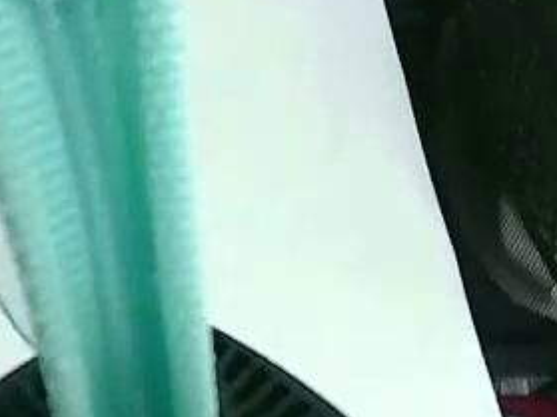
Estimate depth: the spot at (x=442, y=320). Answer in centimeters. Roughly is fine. 54
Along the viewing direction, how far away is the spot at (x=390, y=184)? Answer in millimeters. 531
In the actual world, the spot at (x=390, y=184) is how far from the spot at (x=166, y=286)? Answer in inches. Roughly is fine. 17
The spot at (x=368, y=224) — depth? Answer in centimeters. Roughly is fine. 51
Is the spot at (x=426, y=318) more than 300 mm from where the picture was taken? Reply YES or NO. YES.
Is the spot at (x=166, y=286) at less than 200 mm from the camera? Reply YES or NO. YES.
